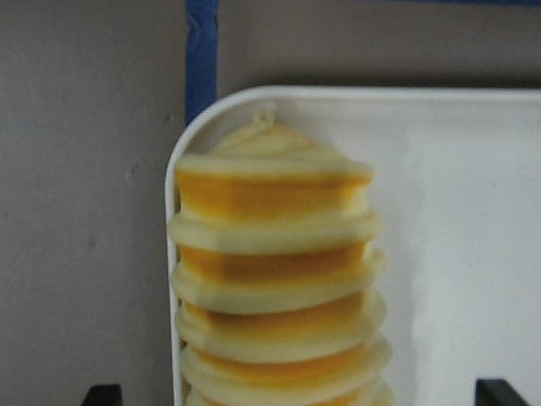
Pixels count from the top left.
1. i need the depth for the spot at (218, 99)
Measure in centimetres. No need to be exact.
18cm.
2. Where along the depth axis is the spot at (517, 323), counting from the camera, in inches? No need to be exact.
8in.
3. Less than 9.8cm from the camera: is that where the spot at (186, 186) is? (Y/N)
N.
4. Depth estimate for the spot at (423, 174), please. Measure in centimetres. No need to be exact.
18cm.
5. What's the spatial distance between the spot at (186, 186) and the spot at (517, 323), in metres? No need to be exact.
0.12m.
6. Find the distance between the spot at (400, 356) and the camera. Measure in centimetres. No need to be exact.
20cm.
